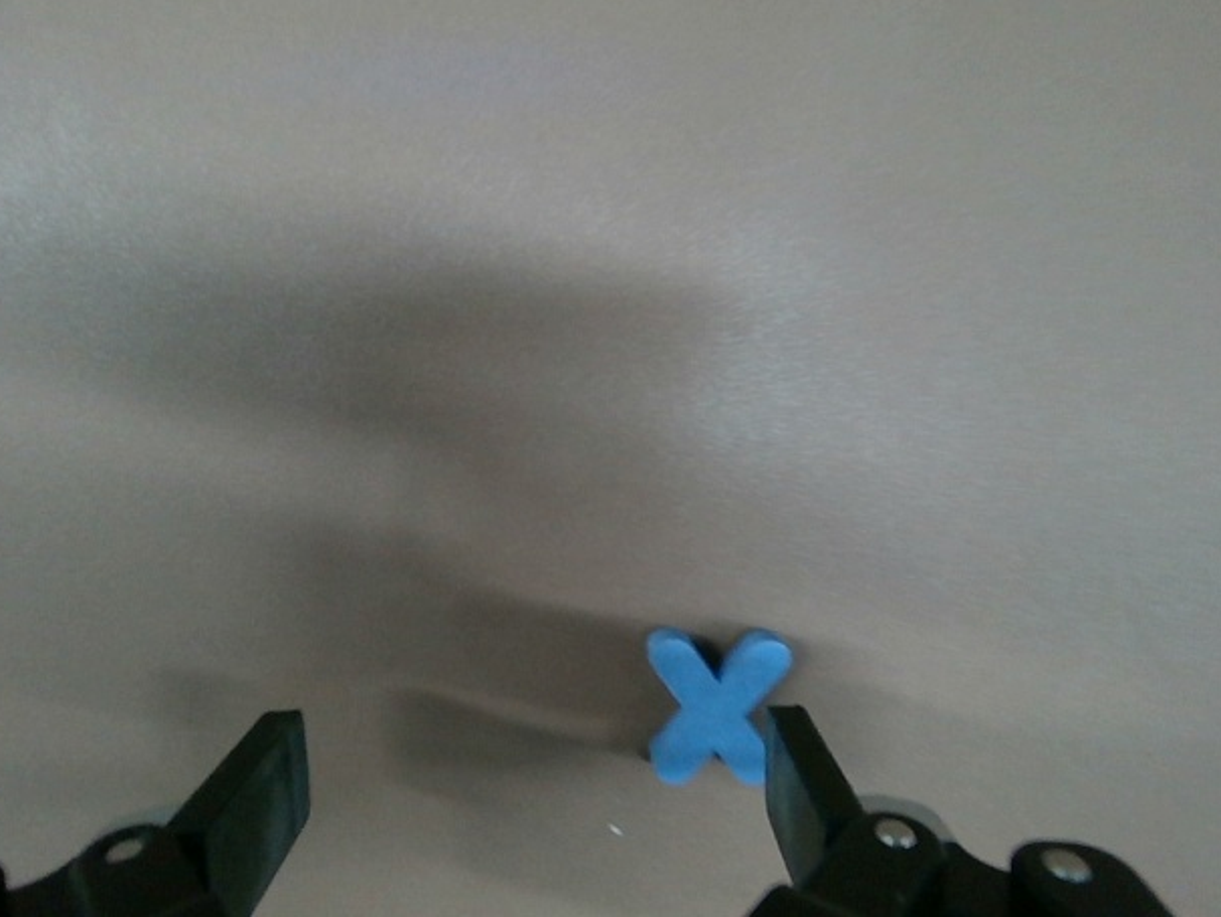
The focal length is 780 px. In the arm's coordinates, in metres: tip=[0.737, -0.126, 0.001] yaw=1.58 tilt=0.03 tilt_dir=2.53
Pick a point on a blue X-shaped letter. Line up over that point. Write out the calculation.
Blue X-shaped letter: pixel (712, 726)
Spot straight below the gripper: (538, 707)
Error right in the picture ≈ 0.037 m
Error up in the picture ≈ -0.003 m
Picture right, in the arm's axes = (cos(yaw), sin(yaw)) = (cos(1.58), sin(1.58)) = (-0.009, 1.000)
Picture up, in the arm's axes = (-sin(yaw), cos(yaw)) = (-1.000, -0.009)
Move = error right × picture right + error up × picture up = 0.037 × (-0.009, 1.000) + (-0.003) × (-1.000, -0.009) = (0.003, 0.037) m
New position = tip + move = (0.737, -0.126) + (0.003, 0.037) = (0.740, -0.089) m
Length of the move = √(0.003² + 0.037²) = 0.037 m
Lined up before moving (within 0.02 m)? 0.037 ≥ 0.02, so no
